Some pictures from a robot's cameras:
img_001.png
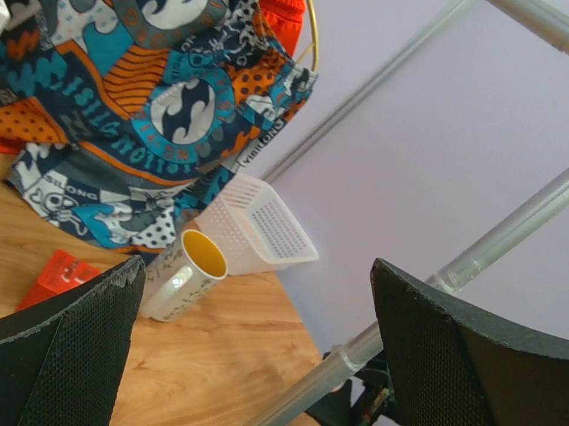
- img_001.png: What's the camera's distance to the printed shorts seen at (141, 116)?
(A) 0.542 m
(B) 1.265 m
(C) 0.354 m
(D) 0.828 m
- A
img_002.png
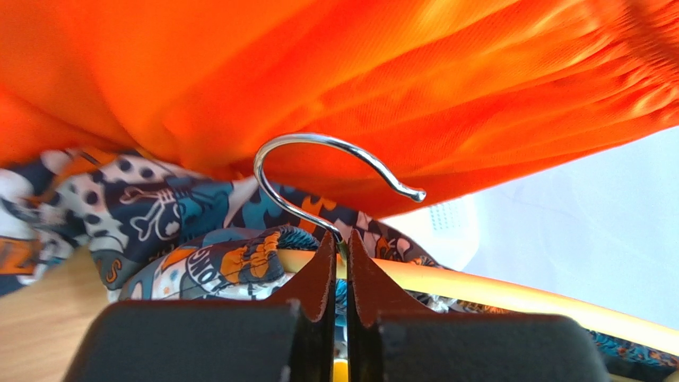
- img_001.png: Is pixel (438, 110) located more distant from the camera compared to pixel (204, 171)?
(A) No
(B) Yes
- B
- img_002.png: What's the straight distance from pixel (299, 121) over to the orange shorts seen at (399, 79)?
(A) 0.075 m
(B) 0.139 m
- A
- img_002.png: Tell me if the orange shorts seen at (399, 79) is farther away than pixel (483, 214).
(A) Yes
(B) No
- B
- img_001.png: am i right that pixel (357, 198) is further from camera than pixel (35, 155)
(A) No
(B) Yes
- B
